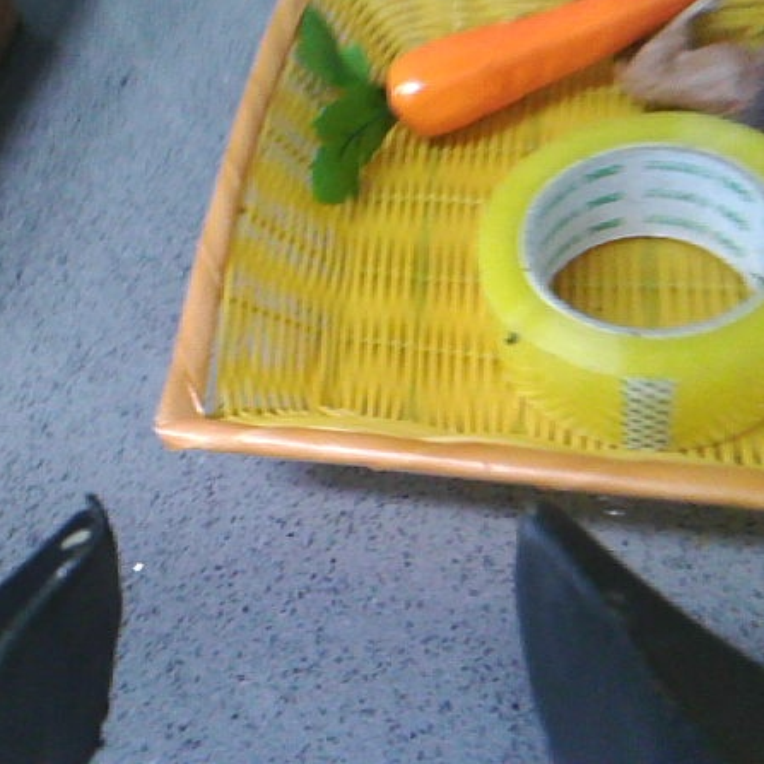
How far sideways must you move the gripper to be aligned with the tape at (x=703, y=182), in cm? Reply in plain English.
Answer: Laterally, the tape at (x=703, y=182) lies away from the gripper tips by 14.0 centimeters to the right.
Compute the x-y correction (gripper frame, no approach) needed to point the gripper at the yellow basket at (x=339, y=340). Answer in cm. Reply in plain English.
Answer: Aligning the claw with the yellow basket at (x=339, y=340) in the gripper frame takes 1.6 centimeters to the right and 5.1 centimeters down.
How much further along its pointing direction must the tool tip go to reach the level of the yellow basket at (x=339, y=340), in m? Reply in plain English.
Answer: For the fingertips to be even with the yellow basket at (x=339, y=340), the arm must advance 0.220 meters.
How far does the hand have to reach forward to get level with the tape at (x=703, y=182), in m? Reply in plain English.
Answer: Projected onto the approach axis, the distance from the fingertips to the tape at (x=703, y=182) comes to 0.193 meters.
